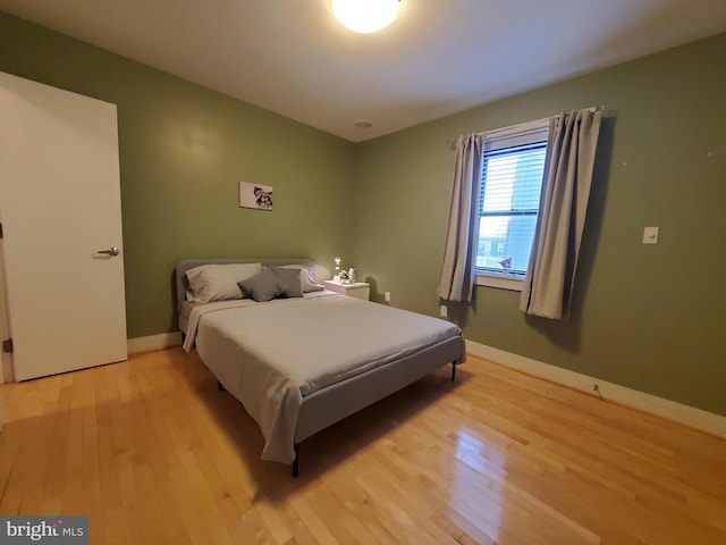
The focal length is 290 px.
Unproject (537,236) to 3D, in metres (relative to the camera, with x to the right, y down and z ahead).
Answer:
(1.52, -0.31, 2.56)

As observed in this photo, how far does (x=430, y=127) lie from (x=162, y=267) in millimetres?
3205

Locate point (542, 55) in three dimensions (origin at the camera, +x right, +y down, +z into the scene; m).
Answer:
(1.32, -1.60, 2.16)

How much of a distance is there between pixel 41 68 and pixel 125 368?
2354 millimetres

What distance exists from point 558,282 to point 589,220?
1.79 ft

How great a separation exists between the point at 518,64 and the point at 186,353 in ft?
12.5

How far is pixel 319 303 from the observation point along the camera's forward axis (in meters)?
2.79

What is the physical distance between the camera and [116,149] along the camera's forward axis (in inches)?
92.4

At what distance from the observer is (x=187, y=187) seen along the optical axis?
9.47ft

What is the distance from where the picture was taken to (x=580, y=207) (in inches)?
91.0

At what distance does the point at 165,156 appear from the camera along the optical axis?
8.93ft

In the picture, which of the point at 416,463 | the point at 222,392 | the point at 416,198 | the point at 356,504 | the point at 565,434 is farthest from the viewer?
the point at 416,198

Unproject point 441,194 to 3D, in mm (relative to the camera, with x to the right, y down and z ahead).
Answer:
(888, -875, 3303)

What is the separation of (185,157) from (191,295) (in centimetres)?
134

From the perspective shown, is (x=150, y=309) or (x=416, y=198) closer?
(x=150, y=309)

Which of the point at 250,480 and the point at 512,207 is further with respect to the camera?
the point at 512,207

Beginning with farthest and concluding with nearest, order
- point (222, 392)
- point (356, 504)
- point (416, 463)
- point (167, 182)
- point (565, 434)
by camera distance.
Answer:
point (167, 182) > point (222, 392) > point (565, 434) > point (416, 463) > point (356, 504)

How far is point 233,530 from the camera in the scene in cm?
117

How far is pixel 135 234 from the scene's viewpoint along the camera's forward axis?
2.65 meters

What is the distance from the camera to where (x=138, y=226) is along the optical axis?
105 inches

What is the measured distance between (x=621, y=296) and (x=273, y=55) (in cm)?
328

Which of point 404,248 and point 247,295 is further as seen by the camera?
point 404,248

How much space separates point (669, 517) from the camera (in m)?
1.32
